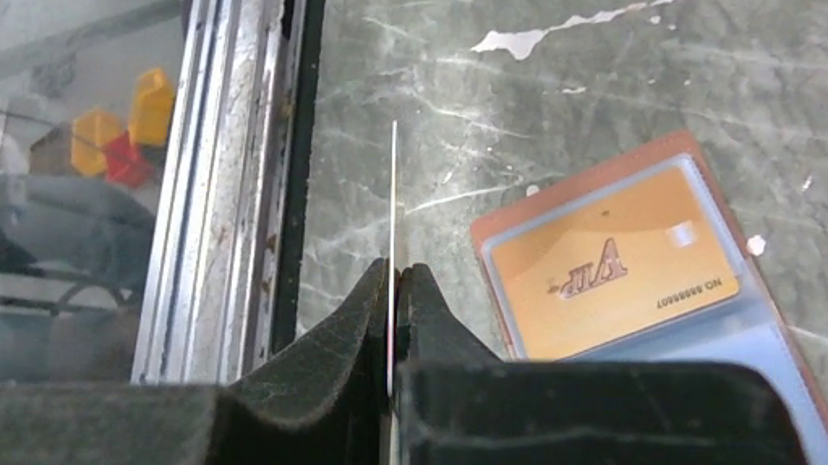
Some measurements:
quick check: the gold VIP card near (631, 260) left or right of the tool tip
Right.
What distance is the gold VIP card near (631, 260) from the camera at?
Around 0.251 m.
